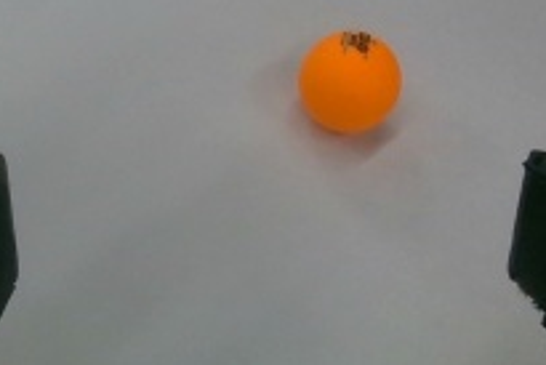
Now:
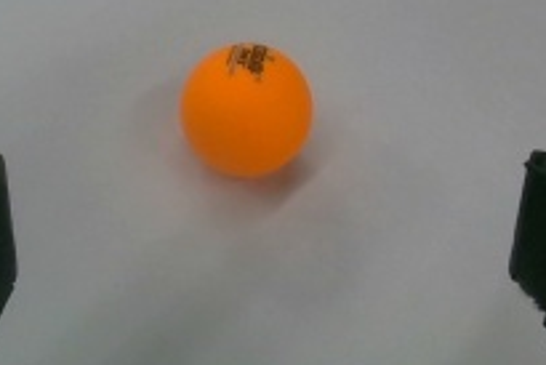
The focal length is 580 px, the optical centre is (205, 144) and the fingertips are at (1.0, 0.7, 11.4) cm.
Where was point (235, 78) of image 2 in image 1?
[348, 55]
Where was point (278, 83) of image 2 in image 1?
[379, 61]
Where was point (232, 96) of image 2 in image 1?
[344, 68]
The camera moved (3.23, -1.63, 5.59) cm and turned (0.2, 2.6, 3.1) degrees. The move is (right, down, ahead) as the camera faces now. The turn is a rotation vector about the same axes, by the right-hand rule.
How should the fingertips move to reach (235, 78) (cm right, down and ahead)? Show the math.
Same point in image 1: (348, 55)
Lens distortion: small
Corrected for the turn = (348, 55) rotated by (-0.2, -2.6, -3.1) degrees = (315, 51)
Shift in x = 315 - 235 = 80 px
Pixels from centre = 315 - 205 = 110 px
Depth = (focal length * move right - pixels from centre * move ahead) / shift = (580 * 3.23 - 110 * 5.59) / 80 = (1873.4 - 614.9) / 80 = 1258.5 / 80 = 15.7 cm
Right of the camera = (x - centre x) * depth / focal length = (235 - 205) * 15.7 / 580 = 0.8 cm
Down from the camera = (y - centre y) * depth / focal length = (78 - 144) * 15.7 / 580 = -1.8 cm
Offset = (right, down, depth) - fingertips = (0.8, -1.8, 15.7) - (1.0, 0.7, 11.4) = (-0.2, -2.5, 4.3) cm
If I closed now, would that point be between the fingertips? no
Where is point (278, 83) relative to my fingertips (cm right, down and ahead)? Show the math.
Same point in image 1: (379, 61)
Lens distortion: small
Corrected for the turn = (379, 61) rotated by (-0.2, -2.6, -3.1) degrees = (346, 56)
Shift in x = 346 - 278 = 68 px
Pixels from centre = 346 - 205 = 141 px
Depth = (focal length * move right - pixels from centre * move ahead) / shift = (580 * 3.23 - 141 * 5.59) / 68 = (1873.4 - 788.19) / 68 = 1085.21 / 68 = 16.0 cm
Right of the camera = (x - centre x) * depth / focal length = (278 - 205) * 16.0 / 580 = 2.0 cm
Down from the camera = (y - centre y) * depth / focal length = (83 - 144) * 16.0 / 580 = -1.7 cm
Offset = (right, down, depth) - fingertips = (2.0, -1.7, 16.0) - (1.0, 0.7, 11.4) = (1.0, -2.4, 4.6) cm
If I closed now, would that point be between the fingertips? no
